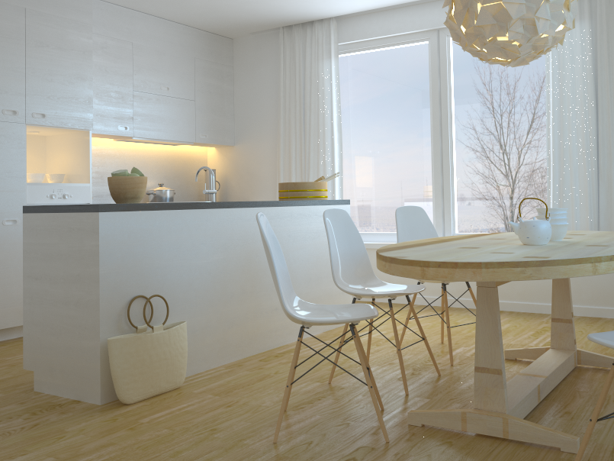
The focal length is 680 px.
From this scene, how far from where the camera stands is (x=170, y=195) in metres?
6.55

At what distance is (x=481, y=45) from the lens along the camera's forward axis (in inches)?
124

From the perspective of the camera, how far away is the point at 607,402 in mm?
3115

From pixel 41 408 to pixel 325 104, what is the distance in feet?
13.2

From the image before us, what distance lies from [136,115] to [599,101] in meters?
3.90

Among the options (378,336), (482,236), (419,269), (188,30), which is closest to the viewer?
(419,269)

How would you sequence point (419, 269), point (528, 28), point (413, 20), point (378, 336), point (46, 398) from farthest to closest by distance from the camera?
point (413, 20)
point (378, 336)
point (46, 398)
point (528, 28)
point (419, 269)

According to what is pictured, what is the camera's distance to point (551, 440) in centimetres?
256

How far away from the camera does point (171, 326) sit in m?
3.61

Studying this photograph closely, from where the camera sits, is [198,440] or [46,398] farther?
[46,398]

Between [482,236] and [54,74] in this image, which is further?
[54,74]

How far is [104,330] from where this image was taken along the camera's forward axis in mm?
3300

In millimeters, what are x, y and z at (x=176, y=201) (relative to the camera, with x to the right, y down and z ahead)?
(-1350, -307, 7025)

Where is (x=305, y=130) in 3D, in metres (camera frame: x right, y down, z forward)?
(-0.01, -0.97, 6.55)

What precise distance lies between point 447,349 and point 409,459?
5.96 feet

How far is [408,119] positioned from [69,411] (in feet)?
13.2

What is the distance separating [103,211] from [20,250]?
6.48 ft

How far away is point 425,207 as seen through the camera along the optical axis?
6102 mm

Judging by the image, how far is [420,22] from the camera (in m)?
5.93

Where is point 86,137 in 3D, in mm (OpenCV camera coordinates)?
(-1773, -747, 5427)

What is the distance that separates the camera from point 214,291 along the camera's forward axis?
3.95 m

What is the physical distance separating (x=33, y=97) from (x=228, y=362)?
8.23 feet
